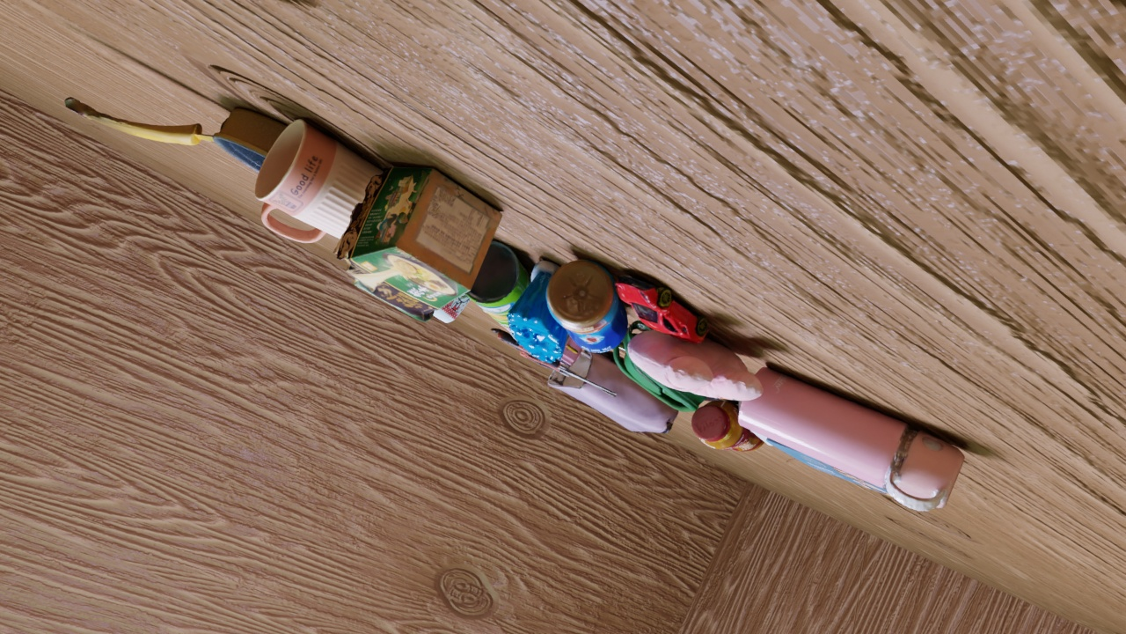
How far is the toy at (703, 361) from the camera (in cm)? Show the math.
Edge pixels: (628, 350), (759, 381)
Real size ≈ 12.9 cm
Apparent size = √((759 − 628)² + (381 − 350)²) = 135 px
Focal length ≈ 810 px
Distance from the camera = focal length × real size / apparent size = 810 × 12.9 / 135 = 77.4 cm
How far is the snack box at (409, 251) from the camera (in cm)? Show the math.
Edge pixels: (449, 177), (384, 302)
Real size ≈ 12.6 cm
Apparent size = √((449 − 384)² + (302 − 177)²) = 141 px
Distance from the camera = focal length × real size / apparent size = 810 × 12.6 / 141 = 72.4 cm
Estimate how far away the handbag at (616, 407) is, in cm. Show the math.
Edge pixels: (565, 366), (672, 426)
Real size ≈ 21.5 cm
Apparent size = √((672 − 565)² + (426 − 366)²) = 123 px
Distance from the camera = focal length × real size / apparent size = 810 × 21.5 / 123 = 141.6 cm
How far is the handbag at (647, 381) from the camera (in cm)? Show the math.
Edge pixels: (630, 325), (698, 407)
Real size ≈ 12.2 cm
Apparent size = √((698 − 630)² + (407 − 325)²) = 107 px
Distance from the camera = focal length × real size / apparent size = 810 × 12.2 / 107 = 92.4 cm
